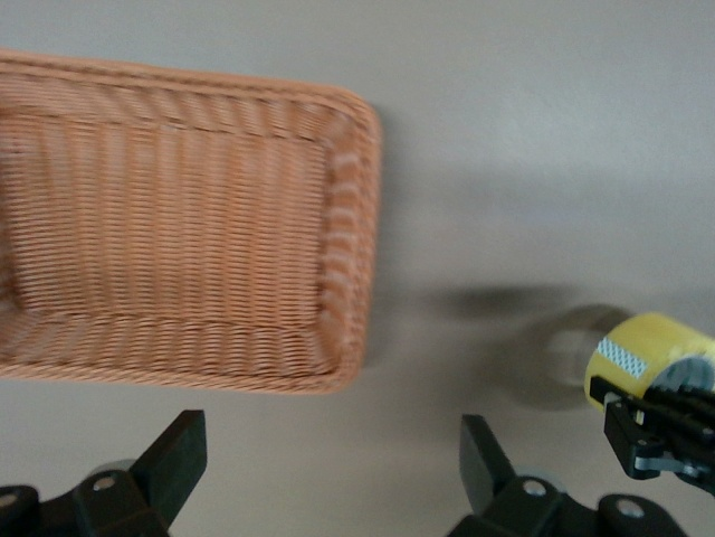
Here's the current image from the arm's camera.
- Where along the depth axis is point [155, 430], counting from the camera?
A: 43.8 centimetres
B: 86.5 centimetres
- A
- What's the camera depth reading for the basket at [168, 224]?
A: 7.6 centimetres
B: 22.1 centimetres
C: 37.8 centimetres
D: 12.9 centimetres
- C
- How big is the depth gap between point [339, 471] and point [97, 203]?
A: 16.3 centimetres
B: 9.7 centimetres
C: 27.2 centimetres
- B
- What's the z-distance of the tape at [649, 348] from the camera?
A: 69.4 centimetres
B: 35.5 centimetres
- B
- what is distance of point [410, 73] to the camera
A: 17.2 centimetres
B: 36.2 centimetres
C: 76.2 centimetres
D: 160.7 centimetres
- B
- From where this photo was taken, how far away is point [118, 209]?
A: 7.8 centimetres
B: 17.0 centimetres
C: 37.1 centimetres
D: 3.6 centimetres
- C
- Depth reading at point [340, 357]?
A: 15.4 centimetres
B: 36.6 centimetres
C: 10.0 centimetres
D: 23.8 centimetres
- B
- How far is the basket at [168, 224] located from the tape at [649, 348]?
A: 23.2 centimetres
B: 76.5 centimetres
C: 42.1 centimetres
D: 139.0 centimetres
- C
